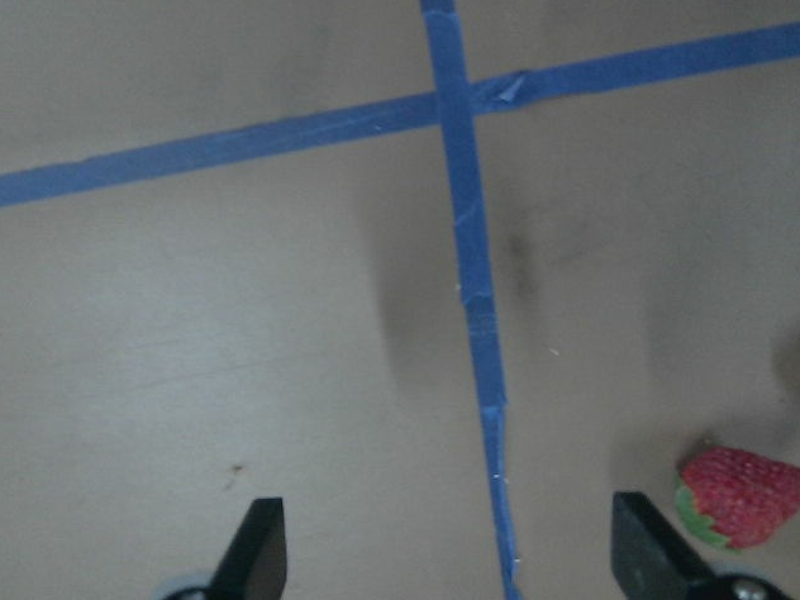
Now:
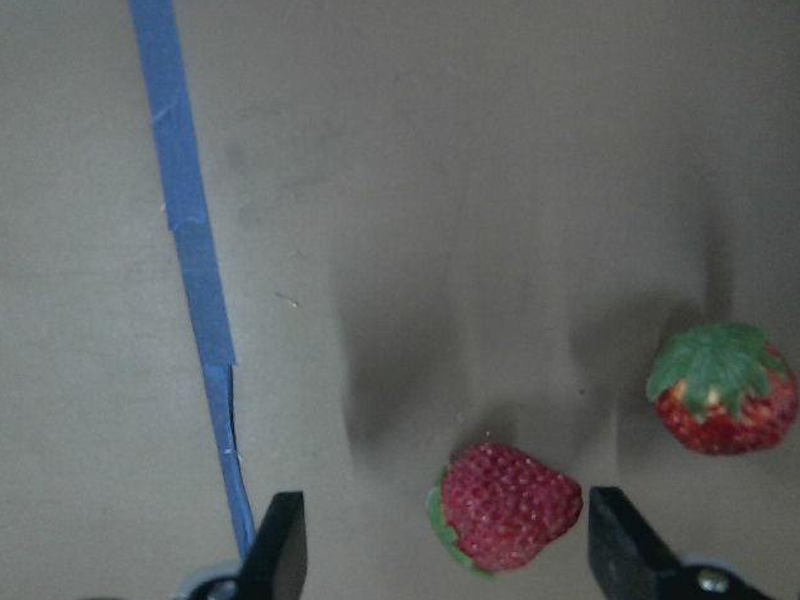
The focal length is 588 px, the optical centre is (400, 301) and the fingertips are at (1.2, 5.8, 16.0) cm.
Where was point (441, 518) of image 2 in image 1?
[694, 510]
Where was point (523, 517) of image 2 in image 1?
[772, 499]
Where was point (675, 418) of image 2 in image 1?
out of view
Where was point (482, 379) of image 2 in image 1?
[703, 398]
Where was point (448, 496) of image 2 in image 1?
[702, 491]
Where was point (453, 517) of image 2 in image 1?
[709, 506]
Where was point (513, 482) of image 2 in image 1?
[756, 474]
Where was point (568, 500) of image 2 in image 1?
out of view
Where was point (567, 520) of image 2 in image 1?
out of view
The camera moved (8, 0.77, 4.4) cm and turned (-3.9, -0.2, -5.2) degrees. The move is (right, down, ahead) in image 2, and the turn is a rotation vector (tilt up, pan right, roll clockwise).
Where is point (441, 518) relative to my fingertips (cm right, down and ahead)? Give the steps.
Same point in image 1: (694, 510)
Lens distortion: small
Without the rotation = (694, 510) rotated by (3.9, 0.2, 5.2) degrees = (672, 491)
Disparity in x = 672 − 441 = 231 px
Pixels from centre = 672 − 400 = 272 px
Depth = (focal length × move right − pixels from centre × move ahead) / disparity = (588 × 8 − 272 × 4.4) / 231 = (4704 − 1196.8) / 231 = 3507.2 / 231 = 15.2 cm
Right of the camera = (x − centre x) × depth / focal length = (441 − 400) × 15.2 / 588 = 1.1 cm
Down from the camera = (y − centre y) × depth / focal length = (518 − 301) × 15.2 / 588 = 5.6 cm
Offset = (right, down, depth) − fingertips = (1.1, 5.6, 15.2) − (1.2, 5.8, 16.0) = (-0.1, -0.2, -0.8) cm
Between the fingers? yes
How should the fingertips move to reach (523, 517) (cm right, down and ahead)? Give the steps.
Same point in image 1: (772, 499)
Lens distortion: small
Without the rotation = (772, 499) rotated by (3.9, 0.2, 5.2) degrees = (749, 488)
Disparity in x = 749 − 523 = 226 px
Pixels from centre = 749 − 400 = 349 px
Depth = (focal length × move right − pixels from centre × move ahead) / disparity = (588 × 8 − 349 × 4.4) / 226 = (4704 − 1535.6) / 226 = 3168.4 / 226 = 14.0 cm
Right of the camera = (x − centre x) × depth / focal length = (523 − 400) × 14.0 / 588 = 2.9 cm
Down from the camera = (y − centre y) × depth / focal length = (517 − 301) × 14.0 / 588 = 5.1 cm
Offset = (right, down, depth) − fingertips = (2.9, 5.1, 14.0) − (1.2, 5.8, 16.0) = (1.7, -0.7, -2.0) cm
Between the fingers? yes
